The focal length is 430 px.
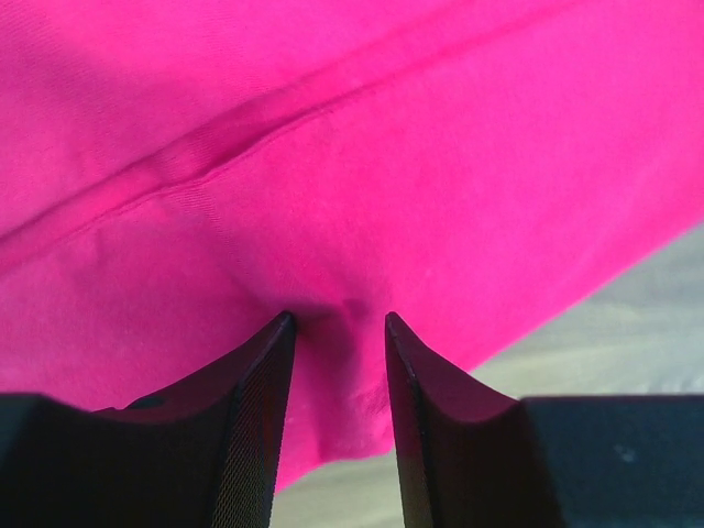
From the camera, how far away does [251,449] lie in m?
0.087

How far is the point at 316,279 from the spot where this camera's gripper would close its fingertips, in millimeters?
17

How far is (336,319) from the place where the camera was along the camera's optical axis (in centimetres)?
15.9

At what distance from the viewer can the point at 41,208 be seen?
4.58 inches

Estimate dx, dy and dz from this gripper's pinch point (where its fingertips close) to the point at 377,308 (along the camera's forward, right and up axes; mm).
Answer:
(15, 15, 4)

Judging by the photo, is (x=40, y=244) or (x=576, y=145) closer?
(x=40, y=244)

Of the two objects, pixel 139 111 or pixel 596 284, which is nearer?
pixel 139 111

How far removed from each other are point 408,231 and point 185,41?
0.092 m

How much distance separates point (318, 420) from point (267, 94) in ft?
0.404

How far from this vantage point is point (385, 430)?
0.185 metres

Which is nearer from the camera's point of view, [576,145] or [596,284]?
[576,145]

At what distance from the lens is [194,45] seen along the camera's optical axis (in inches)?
4.63

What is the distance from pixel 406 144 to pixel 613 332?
0.506 feet

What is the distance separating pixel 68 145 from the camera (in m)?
0.114

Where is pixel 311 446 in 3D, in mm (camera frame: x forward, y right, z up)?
(176, -18, -73)

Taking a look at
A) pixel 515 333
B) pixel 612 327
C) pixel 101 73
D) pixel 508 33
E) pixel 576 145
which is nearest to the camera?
pixel 101 73

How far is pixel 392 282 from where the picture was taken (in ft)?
0.534

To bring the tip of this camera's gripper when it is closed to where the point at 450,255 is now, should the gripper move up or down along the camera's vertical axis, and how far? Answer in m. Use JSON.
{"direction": "up", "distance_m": 0.024}

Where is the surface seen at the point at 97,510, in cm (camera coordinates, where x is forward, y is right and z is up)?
(4.3, -2.6, -2.4)

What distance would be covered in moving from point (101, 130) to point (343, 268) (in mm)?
84

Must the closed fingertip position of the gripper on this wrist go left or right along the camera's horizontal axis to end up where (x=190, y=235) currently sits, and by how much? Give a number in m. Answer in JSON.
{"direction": "left", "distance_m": 0.043}

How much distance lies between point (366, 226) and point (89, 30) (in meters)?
0.095

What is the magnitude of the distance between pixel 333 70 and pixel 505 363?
0.145 meters

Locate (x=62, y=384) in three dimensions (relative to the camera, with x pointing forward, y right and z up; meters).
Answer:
(0.133, -0.091, -0.036)

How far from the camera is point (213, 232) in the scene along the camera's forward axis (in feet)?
0.433

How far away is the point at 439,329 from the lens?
17.9cm

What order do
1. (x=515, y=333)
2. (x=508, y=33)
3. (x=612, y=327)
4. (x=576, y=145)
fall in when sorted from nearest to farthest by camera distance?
(x=508, y=33) < (x=576, y=145) < (x=515, y=333) < (x=612, y=327)
